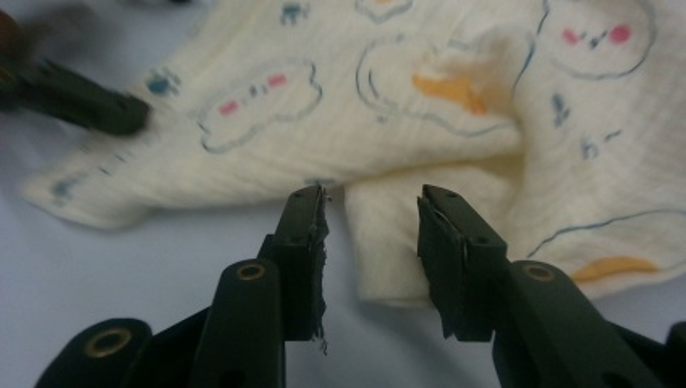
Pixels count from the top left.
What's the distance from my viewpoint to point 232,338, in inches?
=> About 2.2 inches
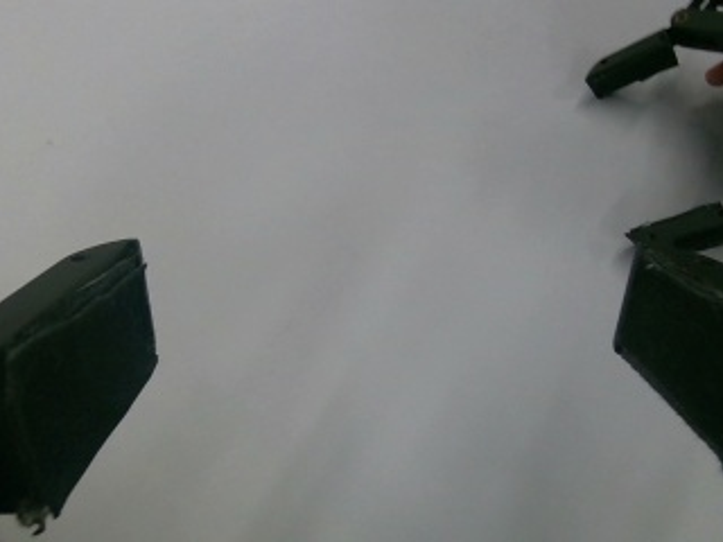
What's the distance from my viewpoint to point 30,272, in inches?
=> About 9.1 inches
